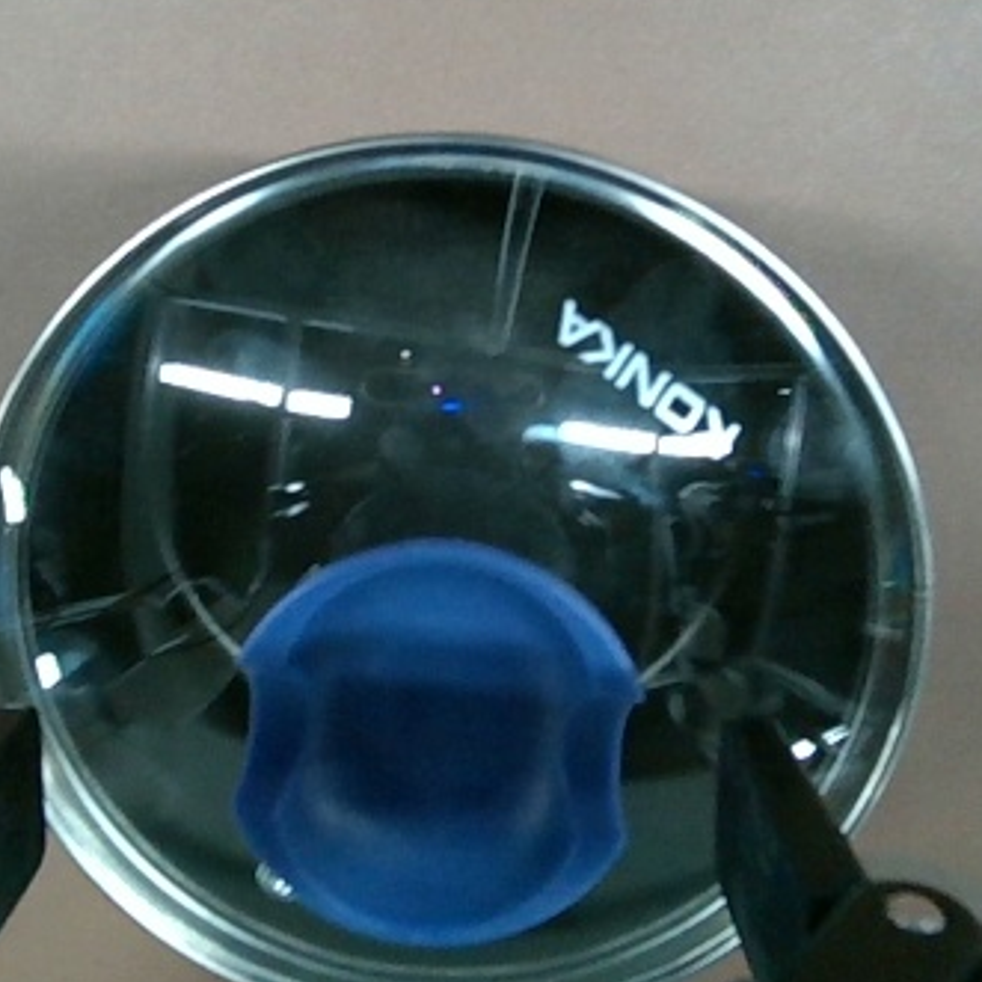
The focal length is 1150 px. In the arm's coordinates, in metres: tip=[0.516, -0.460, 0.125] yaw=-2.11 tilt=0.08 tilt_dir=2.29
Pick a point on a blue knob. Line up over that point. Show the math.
Blue knob: at (431, 769)
Spot straight below the gripper: (382, 782)
Offset right in the picture ~ 0.007 m
Offset up in the picture ~ 0.003 m
Picture right, in the arm's axes = (cos(yaw), sin(yaw)) = (cos(-2.11), sin(-2.11)) = (-0.513, -0.858)
Picture up, in the arm's axes = (-sin(yaw), cos(yaw)) = (0.858, -0.513)
Move = offset right * picture right + offset up * picture up = 0.007 * (-0.513, -0.858) + 0.003 * (0.858, -0.513) = (-0.001, -0.008) m
New position = tip + move = (0.516, -0.460) + (-0.001, -0.008) = (0.515, -0.468) m
Length of the move = sqrt((-0.001)**2 + (-0.008)**2) = 0.008 m
Lined up already (within 0.02 m)? 0.008 < 0.02, so yes
